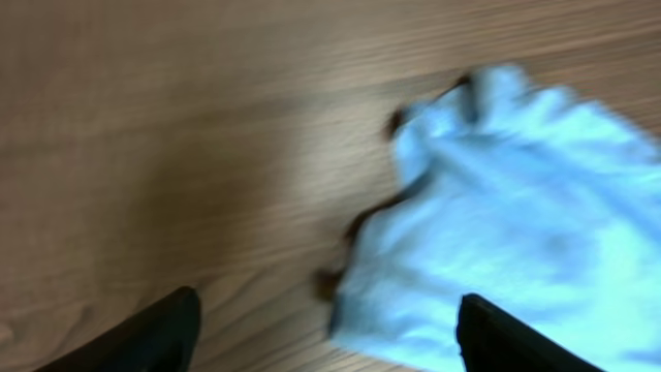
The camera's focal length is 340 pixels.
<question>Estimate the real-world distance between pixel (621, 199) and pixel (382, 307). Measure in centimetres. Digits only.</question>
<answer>14.6</answer>
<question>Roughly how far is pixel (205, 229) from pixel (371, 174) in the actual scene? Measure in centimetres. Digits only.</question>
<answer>9.8</answer>
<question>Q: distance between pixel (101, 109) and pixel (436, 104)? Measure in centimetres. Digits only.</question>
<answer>18.2</answer>
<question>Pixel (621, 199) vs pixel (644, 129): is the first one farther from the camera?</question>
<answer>No.</answer>
